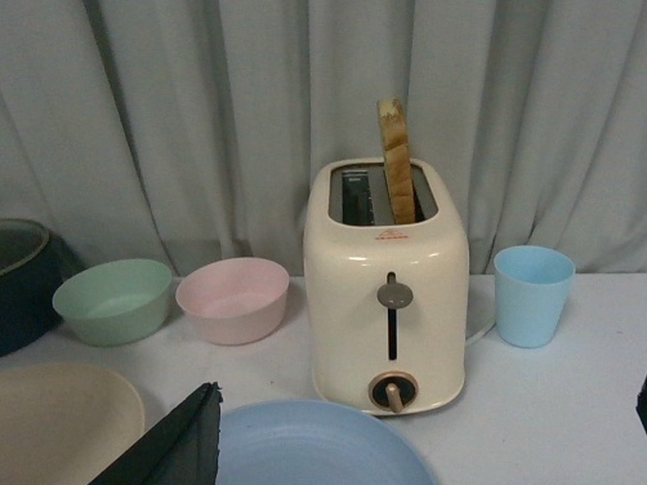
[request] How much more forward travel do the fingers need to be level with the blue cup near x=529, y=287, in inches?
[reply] 12.5
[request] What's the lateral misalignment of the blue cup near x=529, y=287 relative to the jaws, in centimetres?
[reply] 13.6 right
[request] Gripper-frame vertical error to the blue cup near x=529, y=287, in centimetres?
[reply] 17.5 down
